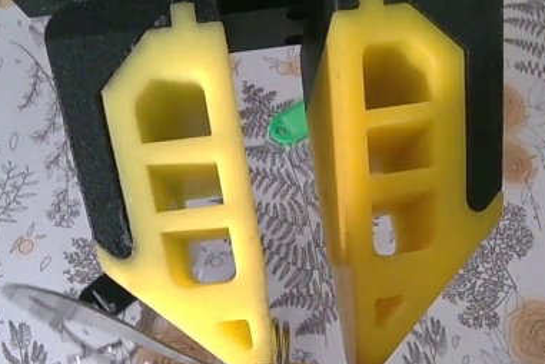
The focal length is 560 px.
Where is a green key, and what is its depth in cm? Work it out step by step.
Pixel: (283, 128)
Opposite edges: (288, 106), (288, 144)
Span in the image = 144 - 106 = 38 px
True span: about 2.4 cm
Distance = focal length * true span / span in the image = 560 * 2.4 / 38 = 35.4 cm
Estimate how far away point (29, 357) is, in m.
0.269
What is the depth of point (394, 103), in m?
0.102
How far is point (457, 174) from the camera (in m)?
0.091
